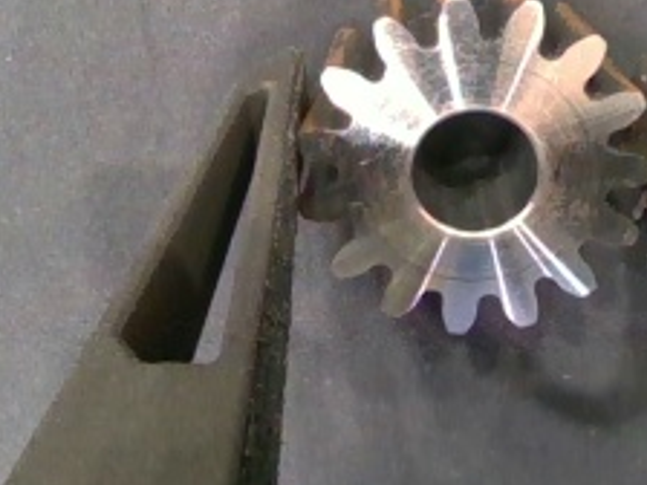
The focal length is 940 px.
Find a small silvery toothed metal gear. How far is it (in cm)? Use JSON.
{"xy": [466, 168], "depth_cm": 12.6}
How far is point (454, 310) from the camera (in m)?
0.12
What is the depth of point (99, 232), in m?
0.14
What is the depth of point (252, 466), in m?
0.07
